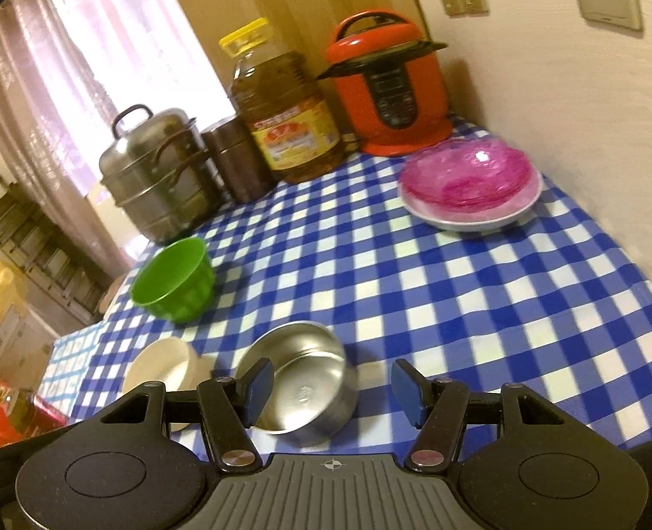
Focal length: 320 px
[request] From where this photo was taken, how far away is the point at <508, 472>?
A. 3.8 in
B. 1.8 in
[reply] B
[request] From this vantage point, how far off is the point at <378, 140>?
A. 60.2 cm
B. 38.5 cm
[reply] A
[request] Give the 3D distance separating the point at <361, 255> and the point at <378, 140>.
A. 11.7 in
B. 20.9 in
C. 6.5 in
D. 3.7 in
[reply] A
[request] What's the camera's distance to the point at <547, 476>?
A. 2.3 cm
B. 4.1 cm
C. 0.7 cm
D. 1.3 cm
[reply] B
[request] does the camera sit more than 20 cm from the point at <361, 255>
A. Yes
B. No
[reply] A
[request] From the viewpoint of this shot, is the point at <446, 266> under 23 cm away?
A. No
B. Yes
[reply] A
